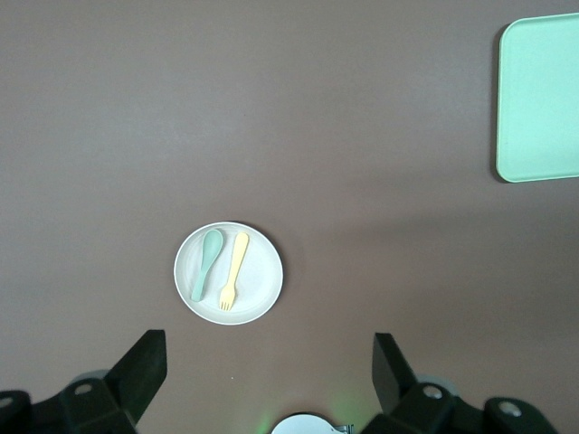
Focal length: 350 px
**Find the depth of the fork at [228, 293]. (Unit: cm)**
66.0

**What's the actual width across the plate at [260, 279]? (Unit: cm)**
20.1

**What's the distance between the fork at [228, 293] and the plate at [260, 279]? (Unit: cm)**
6.5

